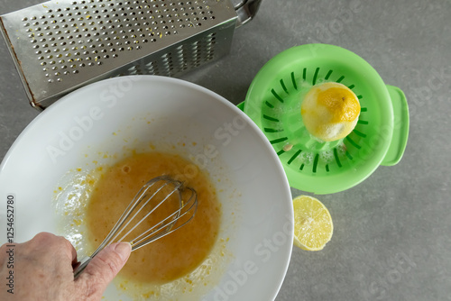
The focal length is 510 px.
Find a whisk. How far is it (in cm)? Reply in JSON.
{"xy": [147, 210], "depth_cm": 51.6}
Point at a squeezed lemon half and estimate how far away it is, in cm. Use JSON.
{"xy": [330, 111], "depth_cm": 47.1}
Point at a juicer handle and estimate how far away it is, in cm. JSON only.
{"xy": [397, 126], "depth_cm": 53.2}
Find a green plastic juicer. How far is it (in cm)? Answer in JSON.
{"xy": [310, 150], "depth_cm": 53.4}
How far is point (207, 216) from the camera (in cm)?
50.3
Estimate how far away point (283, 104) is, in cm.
54.0
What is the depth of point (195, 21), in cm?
47.8
